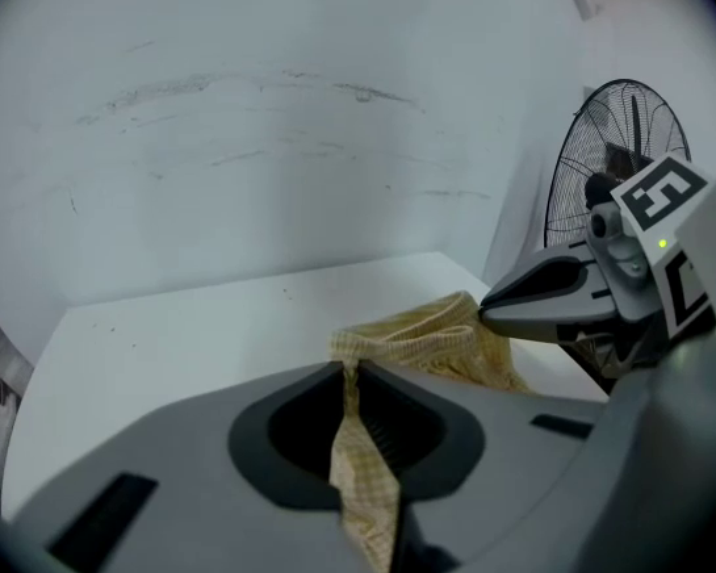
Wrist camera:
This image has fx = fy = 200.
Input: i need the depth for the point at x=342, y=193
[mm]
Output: 289 millimeters or so.
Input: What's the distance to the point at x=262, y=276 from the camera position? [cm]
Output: Roughly 30.7 centimeters.
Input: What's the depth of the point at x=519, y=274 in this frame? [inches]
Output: Maybe 5.9 inches.
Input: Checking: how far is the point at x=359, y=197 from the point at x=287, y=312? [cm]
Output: It comes to 21.2 centimeters.
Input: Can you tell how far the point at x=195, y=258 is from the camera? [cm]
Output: Approximately 23.8 centimeters.
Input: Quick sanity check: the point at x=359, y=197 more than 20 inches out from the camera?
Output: No.
